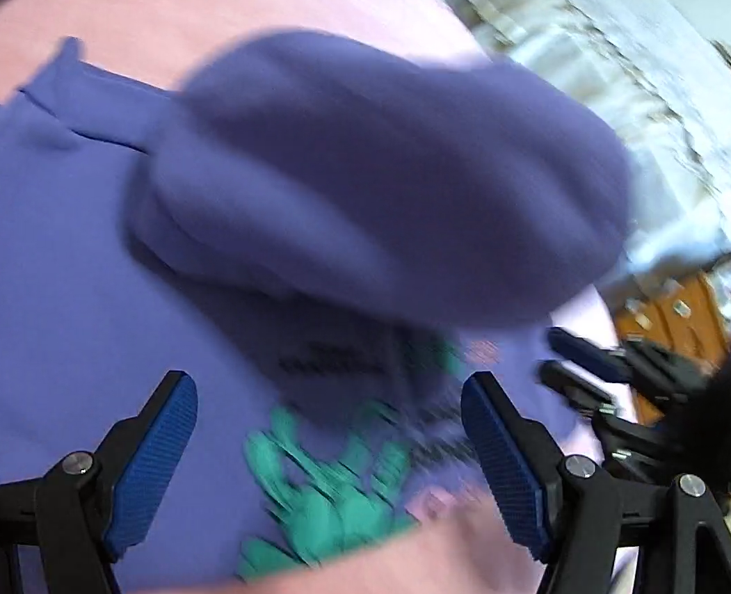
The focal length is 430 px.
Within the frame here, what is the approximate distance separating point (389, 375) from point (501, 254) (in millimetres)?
122

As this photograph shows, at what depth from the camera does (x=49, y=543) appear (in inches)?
1.72

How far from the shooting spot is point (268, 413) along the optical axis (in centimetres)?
18.2

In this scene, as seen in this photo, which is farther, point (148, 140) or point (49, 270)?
point (148, 140)

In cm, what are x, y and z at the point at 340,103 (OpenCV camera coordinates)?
(-0.7, -6.3, 12.9)

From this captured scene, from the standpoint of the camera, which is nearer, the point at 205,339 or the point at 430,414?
the point at 205,339

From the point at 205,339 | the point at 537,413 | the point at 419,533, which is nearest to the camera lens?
the point at 205,339

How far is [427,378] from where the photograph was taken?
25.9cm

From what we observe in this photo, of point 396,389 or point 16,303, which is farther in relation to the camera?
point 396,389

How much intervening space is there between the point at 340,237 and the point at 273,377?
0.079 meters

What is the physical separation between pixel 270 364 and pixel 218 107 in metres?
0.114

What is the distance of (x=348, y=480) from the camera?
194 millimetres

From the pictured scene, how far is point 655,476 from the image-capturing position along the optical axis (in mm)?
183

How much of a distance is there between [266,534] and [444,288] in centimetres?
12.5

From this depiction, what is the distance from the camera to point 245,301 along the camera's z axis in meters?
0.194

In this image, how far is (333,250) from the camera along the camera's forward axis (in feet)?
0.481

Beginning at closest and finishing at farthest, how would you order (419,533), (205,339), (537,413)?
(205,339) → (419,533) → (537,413)

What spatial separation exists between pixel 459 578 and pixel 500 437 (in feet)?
0.635

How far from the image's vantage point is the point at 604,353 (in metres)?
0.233

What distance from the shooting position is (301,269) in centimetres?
15.1

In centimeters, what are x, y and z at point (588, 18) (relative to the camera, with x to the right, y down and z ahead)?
(81.5, -94.5, 111.2)

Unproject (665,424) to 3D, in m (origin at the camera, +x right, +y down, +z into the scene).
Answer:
(0.184, 0.080, 0.204)

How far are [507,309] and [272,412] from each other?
0.357ft
